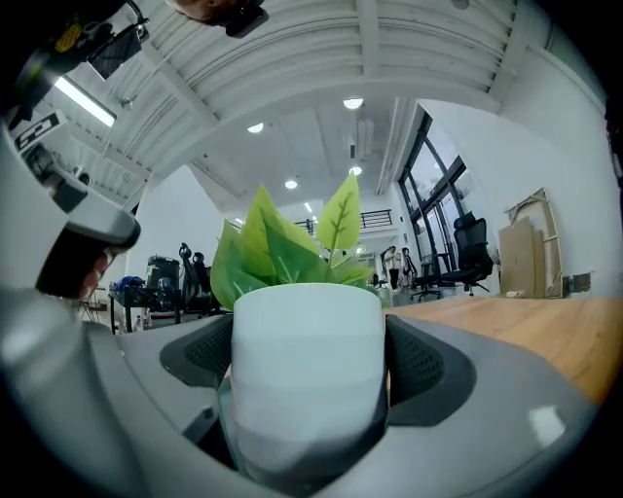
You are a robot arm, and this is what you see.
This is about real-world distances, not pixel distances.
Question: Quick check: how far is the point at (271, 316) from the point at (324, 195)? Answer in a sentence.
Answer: Going straight from the point at (271, 316) to the point at (324, 195) covers 7.93 m.

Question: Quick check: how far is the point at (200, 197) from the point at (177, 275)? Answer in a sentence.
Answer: Going straight from the point at (200, 197) to the point at (177, 275) covers 2.25 m.

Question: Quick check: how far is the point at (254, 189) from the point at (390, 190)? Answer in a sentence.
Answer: Going straight from the point at (254, 189) to the point at (390, 190) covers 6.64 m.

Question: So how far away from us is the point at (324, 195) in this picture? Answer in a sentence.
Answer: Along the camera's viewing axis, the point at (324, 195) is 7.48 m out.

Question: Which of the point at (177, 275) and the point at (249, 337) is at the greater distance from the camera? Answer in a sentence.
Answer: When the point at (177, 275) and the point at (249, 337) are compared by camera distance, the farther is the point at (177, 275).

